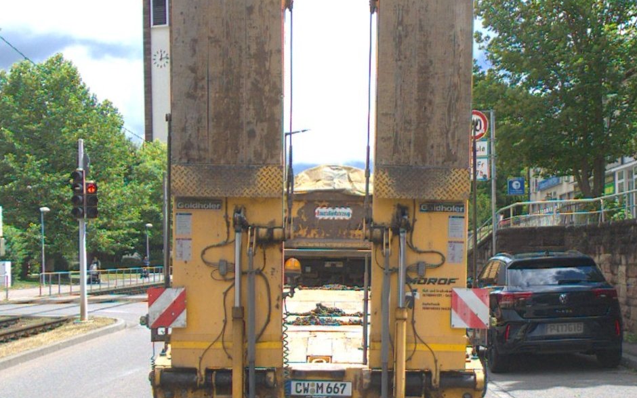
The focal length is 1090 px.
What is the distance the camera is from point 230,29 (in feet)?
26.7

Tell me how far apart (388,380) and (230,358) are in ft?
3.92

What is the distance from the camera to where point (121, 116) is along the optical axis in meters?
69.7

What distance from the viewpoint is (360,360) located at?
8.52m

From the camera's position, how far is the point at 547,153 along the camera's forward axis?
25326mm

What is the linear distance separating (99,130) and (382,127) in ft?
202

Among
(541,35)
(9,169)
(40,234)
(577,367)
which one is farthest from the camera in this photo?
(9,169)

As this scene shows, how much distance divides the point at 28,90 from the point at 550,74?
1833 inches

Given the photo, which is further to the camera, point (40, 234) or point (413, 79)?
point (40, 234)

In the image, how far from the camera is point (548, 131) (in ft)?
82.0

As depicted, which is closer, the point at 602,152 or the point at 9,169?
the point at 602,152

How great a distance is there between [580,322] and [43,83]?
55.8 m

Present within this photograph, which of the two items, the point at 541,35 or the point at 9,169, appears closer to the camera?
the point at 541,35

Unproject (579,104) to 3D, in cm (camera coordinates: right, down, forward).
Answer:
(589, -203, 2468)

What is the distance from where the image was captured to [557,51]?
23.3 m

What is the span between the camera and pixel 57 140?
2644 inches

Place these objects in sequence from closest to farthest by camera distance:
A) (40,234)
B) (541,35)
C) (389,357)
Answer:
(389,357), (541,35), (40,234)

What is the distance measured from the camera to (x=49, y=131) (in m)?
65.4

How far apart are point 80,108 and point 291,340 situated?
2450 inches

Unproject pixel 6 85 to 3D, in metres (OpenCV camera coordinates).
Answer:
(-18.84, -6.51, 67.12)

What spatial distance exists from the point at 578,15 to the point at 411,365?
57.3ft

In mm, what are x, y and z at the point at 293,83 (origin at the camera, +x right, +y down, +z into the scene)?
(-191, -828, 8315)

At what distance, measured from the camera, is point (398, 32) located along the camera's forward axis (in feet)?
26.8
